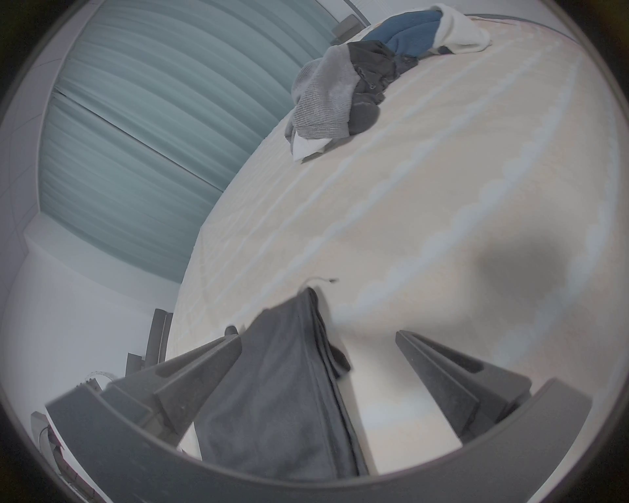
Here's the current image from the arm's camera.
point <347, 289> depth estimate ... 131 millimeters
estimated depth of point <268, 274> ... 218 millimeters
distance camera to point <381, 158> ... 162 millimeters
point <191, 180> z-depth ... 1234 millimeters
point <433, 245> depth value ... 98 millimeters
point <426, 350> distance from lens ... 62 millimeters
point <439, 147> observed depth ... 117 millimeters
